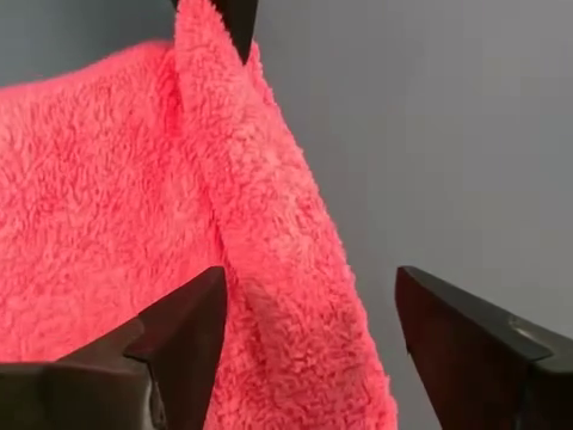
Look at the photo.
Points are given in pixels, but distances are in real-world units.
As the crow flies, the spot at (462, 176) to the spot at (454, 72) is 6.1 centimeters.
As the crow flies, the spot at (435, 387) to the spot at (540, 155) is 16.8 centimeters.
As the crow flies, the spot at (310, 84) to the spot at (1, 350) is 15.4 centimeters.
From where the picture was taken, the spot at (117, 331) is about 6.8 centimeters away.
